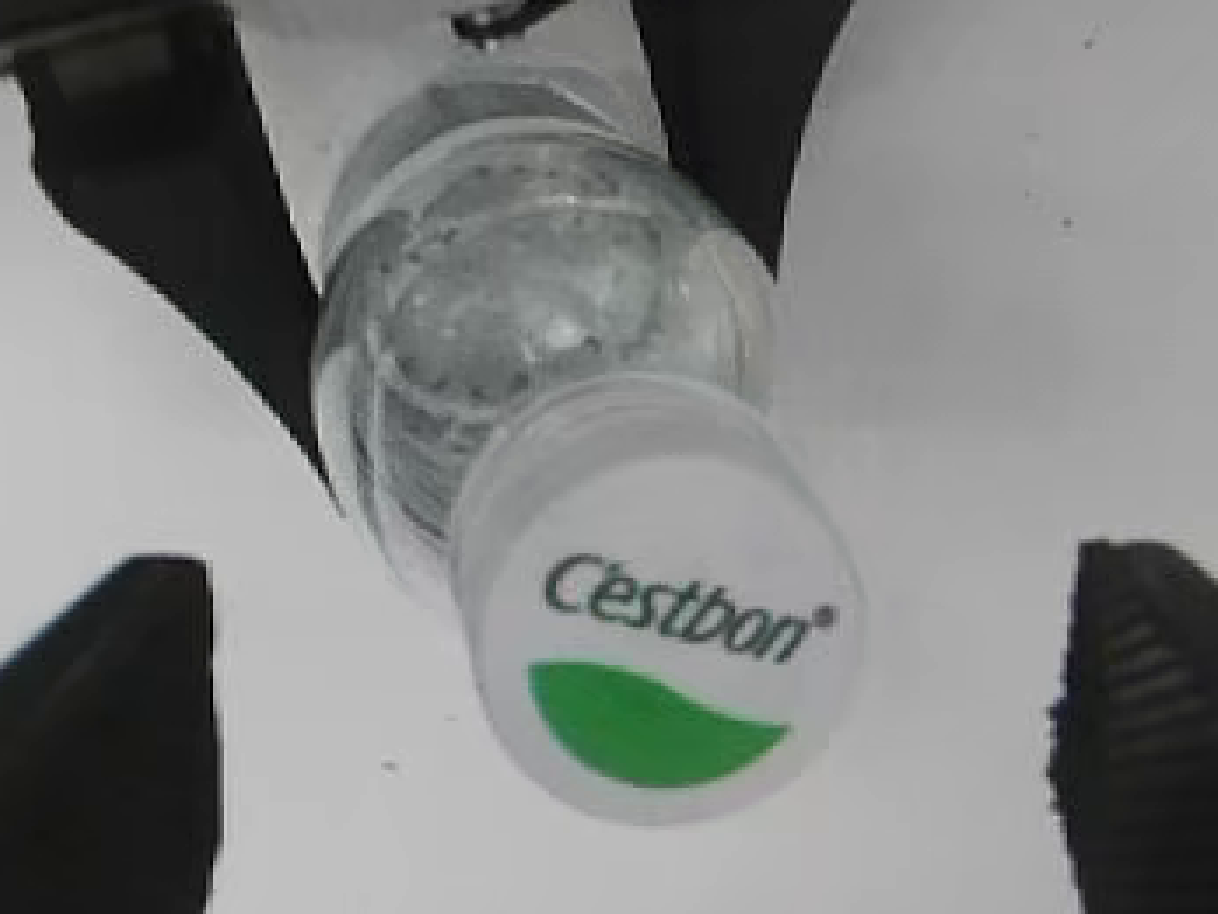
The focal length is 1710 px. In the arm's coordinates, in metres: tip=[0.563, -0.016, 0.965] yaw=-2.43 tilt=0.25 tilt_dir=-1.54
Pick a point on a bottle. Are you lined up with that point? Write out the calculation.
Bottle: at (635, 663)
Going straight down, the gripper lands at: (628, 620)
Offset right in the image ≈ 0.001 m
Offset up in the image ≈ -0.003 m
Image right, in the arm's axes = (cos(yaw), sin(yaw)) = (cos(-2.43), sin(-2.43)) = (-0.757, -0.653)
Image up, in the arm's axes = (-sin(yaw), cos(yaw)) = (0.653, -0.757)
Move = offset right × image right + offset up × image up = 0.001 × (-0.757, -0.653) + (-0.003) × (0.653, -0.757) = (-0.003, 0.002) m
Target = tip + move = (0.563, -0.016) + (-0.003, 0.002) = (0.560, -0.014) m
Distance to move = √((-0.003)² + 0.002²) = 0.004 m
Lined up (within 0.02 m)? 0.004 < 0.02, so yes
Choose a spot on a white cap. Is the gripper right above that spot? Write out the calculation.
White cap: at (656, 593)
Going straight down, the gripper lands at: (628, 620)
Offset right in the image ≈ 0.002 m
Offset up in the image ≈ 0.002 m
Image right, in the arm's axes = (cos(yaw), sin(yaw)) = (cos(-2.43), sin(-2.43)) = (-0.757, -0.653)
Image up, in the arm's axes = (-sin(yaw), cos(yaw)) = (0.653, -0.757)
Move = offset right × image right + offset up × image up = 0.002 × (-0.757, -0.653) + 0.002 × (0.653, -0.757) = (0.000, -0.003) m
Target = tip + move = (0.563, -0.016) + (0.000, -0.003) = (0.563, -0.019) m
Distance to move = √(0.000² + (-0.003)²) = 0.003 m
Lined up (within 0.02 m)? 0.003 < 0.02, so yes
